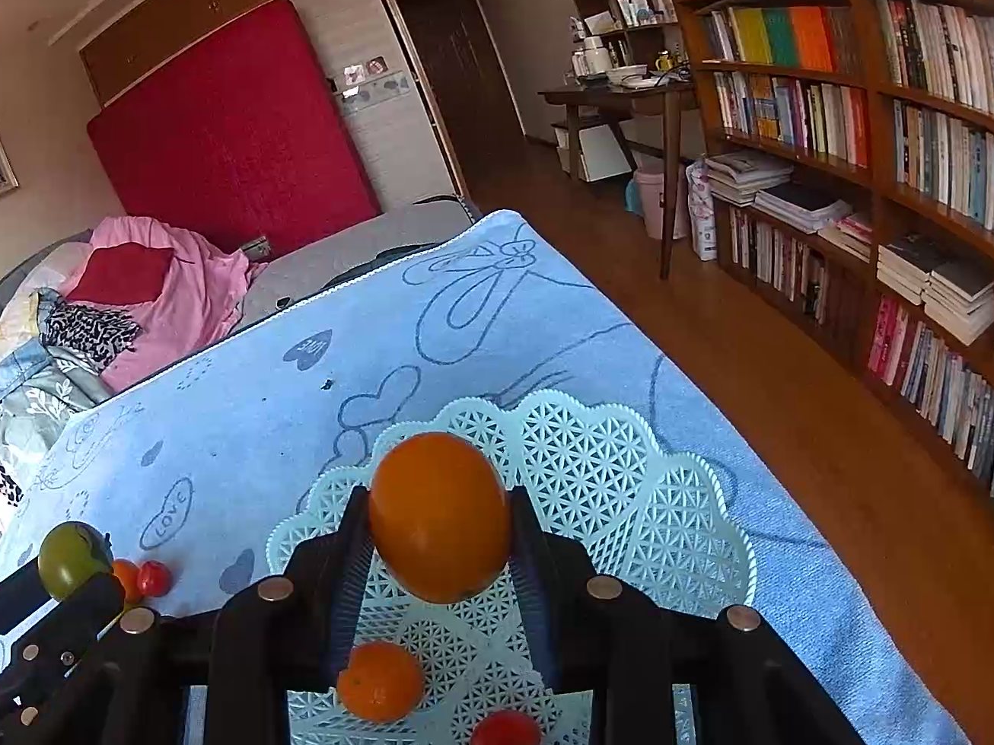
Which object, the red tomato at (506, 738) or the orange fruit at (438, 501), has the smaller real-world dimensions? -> The red tomato
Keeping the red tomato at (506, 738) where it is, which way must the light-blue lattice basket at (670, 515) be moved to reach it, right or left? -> Left
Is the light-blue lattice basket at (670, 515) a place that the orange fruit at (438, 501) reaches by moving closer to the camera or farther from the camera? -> Farther
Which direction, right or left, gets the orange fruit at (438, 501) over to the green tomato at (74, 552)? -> Left
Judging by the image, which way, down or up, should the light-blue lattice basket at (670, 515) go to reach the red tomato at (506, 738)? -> Down
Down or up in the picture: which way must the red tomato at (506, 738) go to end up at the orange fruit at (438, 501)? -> Up
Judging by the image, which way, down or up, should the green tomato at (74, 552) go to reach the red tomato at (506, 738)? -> Down
